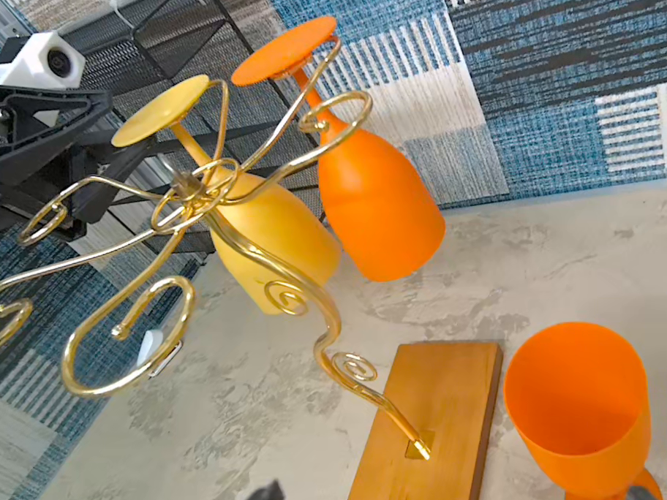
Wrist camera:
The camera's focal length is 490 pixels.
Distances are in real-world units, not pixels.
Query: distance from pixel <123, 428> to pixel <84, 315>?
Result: About 22.3cm.
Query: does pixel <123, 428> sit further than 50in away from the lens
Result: No
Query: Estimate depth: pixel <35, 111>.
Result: Approximately 38.8cm.
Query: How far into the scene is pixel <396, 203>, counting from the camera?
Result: Estimated at 35.9cm.
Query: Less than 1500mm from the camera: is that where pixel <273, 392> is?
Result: Yes
